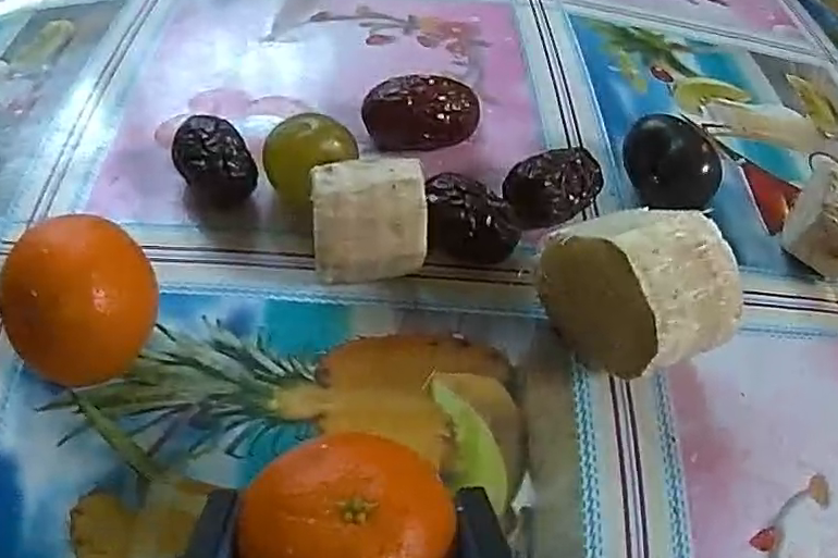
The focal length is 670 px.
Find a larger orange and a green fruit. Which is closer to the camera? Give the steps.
Larger orange: at (347, 522), depth ≈ 9.2 cm
Green fruit: at (310, 139), depth ≈ 14.6 cm
Compare the depths: 9.2 < 14.6
Closer: larger orange
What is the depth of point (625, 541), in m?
0.117
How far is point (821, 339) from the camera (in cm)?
13.9
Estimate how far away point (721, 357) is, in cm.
13.8
